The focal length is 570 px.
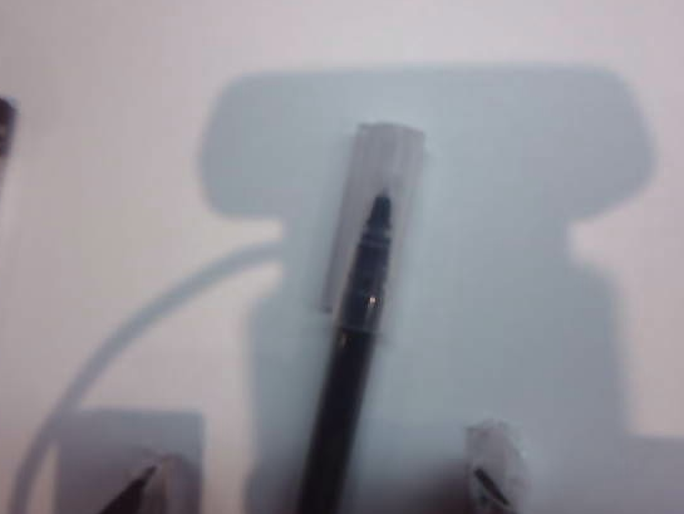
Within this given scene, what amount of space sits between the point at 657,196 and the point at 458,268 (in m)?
0.037

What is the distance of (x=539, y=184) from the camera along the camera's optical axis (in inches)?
4.09

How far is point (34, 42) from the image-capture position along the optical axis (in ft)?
0.396

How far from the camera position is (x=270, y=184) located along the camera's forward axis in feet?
0.368

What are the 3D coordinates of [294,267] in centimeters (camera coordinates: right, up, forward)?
(-0.9, -0.2, 11.1)

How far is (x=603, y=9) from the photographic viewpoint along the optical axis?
0.102 m

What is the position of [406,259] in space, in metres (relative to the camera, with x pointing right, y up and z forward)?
(0.012, 0.000, 0.108)

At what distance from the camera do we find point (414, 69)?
4.25 inches

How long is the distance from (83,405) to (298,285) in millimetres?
50

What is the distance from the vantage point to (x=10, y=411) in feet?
0.395

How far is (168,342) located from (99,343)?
0.014m

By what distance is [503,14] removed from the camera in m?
0.105

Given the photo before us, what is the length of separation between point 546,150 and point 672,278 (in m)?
0.032

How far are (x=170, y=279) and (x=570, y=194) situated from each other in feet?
0.258

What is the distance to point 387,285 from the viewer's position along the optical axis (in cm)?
10.5

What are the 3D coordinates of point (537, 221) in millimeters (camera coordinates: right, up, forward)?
(36, 6, 104)

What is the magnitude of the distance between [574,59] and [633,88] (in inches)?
0.46

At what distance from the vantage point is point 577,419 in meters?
0.102
